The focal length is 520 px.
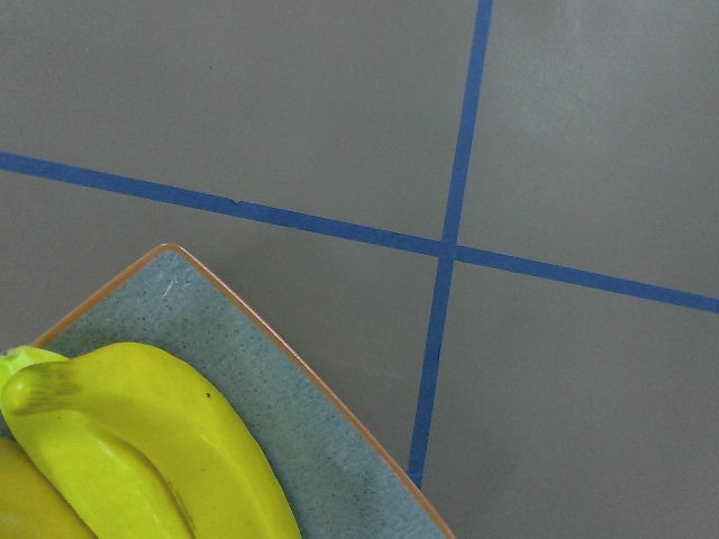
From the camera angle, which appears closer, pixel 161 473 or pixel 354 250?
pixel 161 473

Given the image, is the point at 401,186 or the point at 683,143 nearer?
the point at 401,186

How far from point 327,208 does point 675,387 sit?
0.26 meters

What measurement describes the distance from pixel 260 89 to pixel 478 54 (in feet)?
0.48

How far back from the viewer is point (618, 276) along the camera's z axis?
1.145 ft

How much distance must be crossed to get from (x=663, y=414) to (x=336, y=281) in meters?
0.23

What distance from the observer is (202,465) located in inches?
9.05

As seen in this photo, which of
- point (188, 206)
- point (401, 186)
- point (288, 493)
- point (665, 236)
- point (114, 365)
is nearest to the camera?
point (114, 365)

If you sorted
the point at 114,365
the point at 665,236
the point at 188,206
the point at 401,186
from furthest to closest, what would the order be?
1. the point at 665,236
2. the point at 401,186
3. the point at 188,206
4. the point at 114,365

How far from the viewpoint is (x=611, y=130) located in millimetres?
359

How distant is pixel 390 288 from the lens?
0.32 meters

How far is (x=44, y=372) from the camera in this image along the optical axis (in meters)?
0.18

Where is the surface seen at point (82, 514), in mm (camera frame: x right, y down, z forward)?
(-117, 103, 220)

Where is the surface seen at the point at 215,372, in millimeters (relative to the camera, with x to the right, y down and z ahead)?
(-71, 49, 256)

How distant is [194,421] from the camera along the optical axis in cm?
22.8

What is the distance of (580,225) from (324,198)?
172 millimetres

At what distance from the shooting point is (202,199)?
31.0cm

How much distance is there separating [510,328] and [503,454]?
0.257ft

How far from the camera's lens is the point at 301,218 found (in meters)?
0.32

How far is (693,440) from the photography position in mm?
346

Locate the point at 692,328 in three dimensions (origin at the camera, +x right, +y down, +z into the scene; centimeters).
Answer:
(22.7, 3.9, 35.4)

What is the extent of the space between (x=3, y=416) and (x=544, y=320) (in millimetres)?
294
